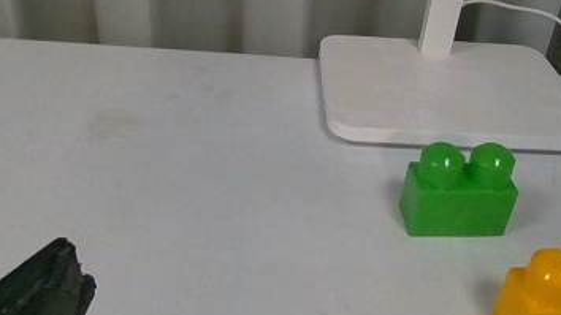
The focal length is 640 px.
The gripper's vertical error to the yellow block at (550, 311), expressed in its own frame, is 15.8cm down.
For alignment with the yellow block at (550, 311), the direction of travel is right.
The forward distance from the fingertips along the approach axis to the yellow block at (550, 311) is 14.8cm.
